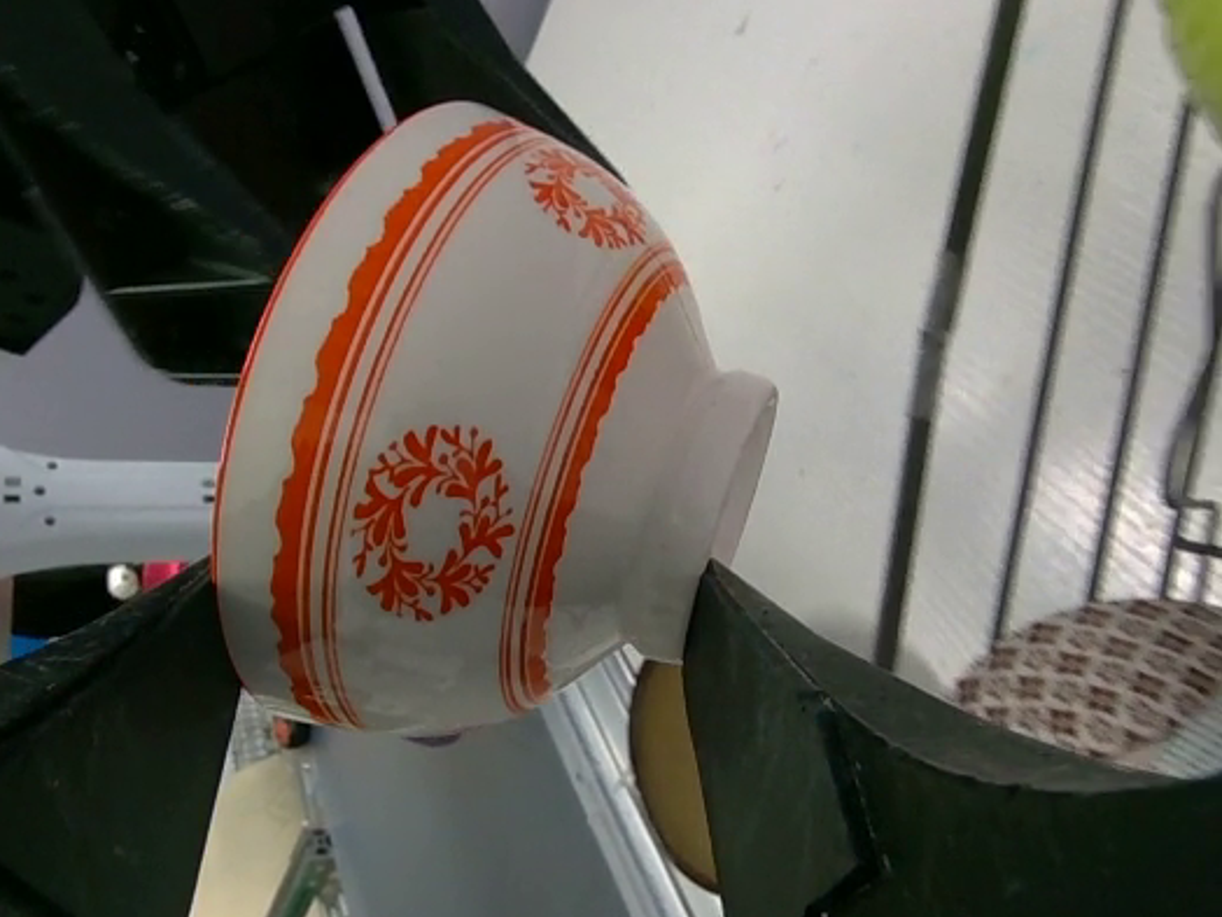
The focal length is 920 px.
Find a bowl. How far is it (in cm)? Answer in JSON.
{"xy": [490, 463], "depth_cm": 11.7}
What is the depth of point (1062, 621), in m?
0.24
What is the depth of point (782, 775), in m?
0.09
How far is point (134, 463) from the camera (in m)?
0.54
